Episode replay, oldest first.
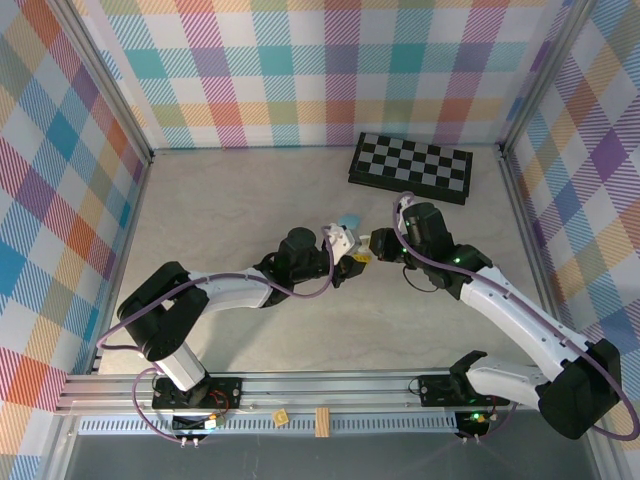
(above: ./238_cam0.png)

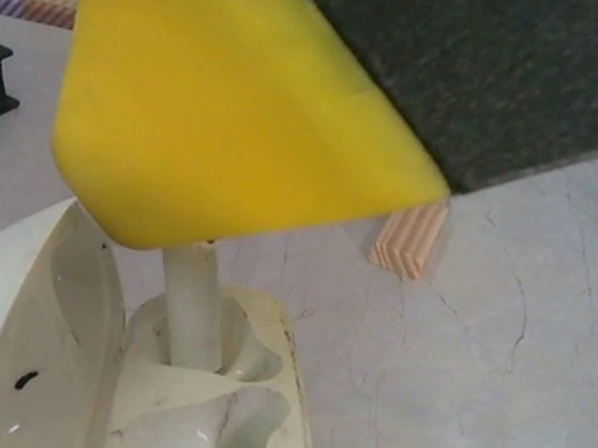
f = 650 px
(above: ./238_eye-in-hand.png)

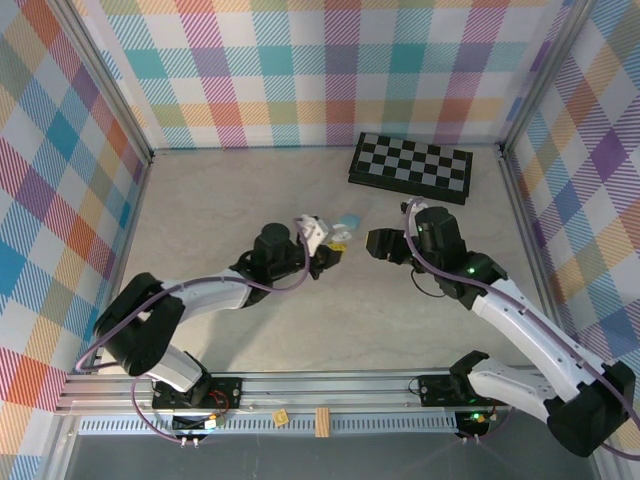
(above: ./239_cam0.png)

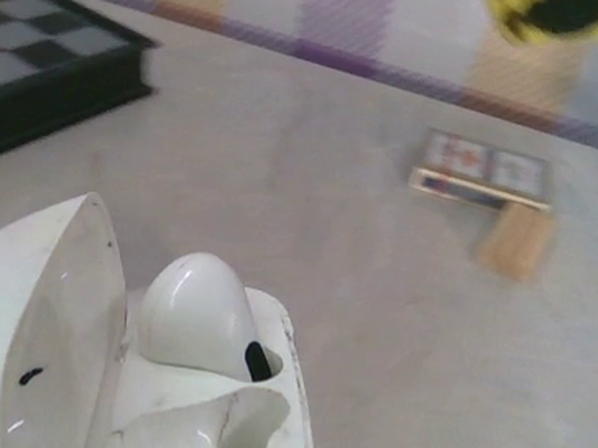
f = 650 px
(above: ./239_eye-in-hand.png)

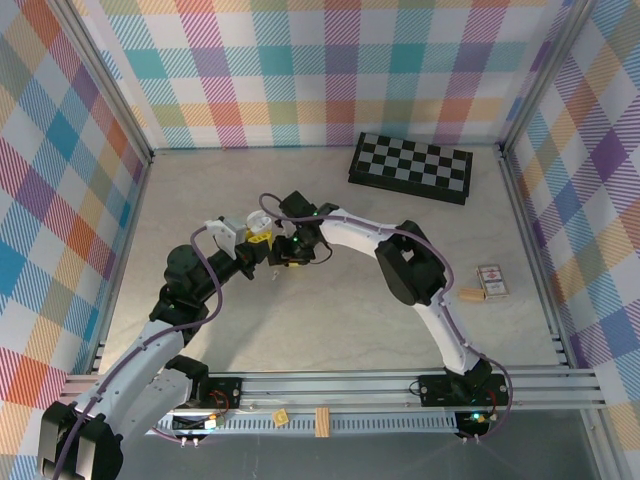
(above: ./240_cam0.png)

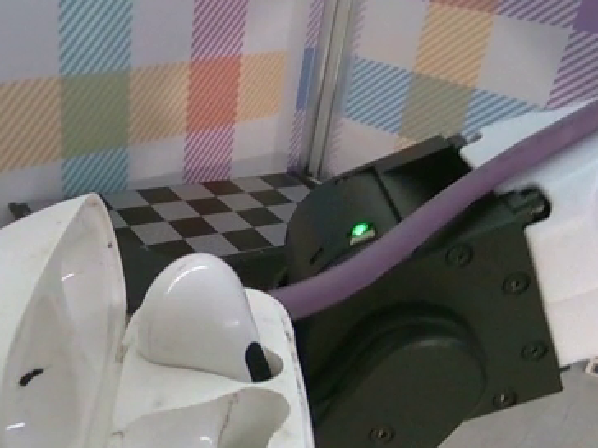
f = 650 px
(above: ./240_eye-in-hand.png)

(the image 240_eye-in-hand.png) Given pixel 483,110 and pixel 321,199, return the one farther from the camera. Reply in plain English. It would be pixel 483,110.
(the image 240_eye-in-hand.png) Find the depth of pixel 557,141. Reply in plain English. 17.1 cm, roughly.
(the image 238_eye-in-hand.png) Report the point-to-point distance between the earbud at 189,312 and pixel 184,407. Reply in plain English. Roughly 1.2 cm in a straight line.
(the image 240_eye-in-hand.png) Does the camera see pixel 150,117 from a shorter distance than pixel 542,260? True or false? false
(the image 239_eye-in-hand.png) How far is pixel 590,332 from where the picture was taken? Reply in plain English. Estimated at 38.3 cm.
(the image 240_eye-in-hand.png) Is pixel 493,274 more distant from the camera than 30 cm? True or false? false
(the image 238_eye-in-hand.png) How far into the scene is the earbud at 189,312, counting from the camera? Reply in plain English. Close to 7.0 cm.
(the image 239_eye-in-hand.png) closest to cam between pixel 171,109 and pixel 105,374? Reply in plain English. Pixel 105,374 is closer.
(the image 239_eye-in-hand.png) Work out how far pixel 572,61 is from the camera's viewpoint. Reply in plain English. I'd say 60.9 cm.
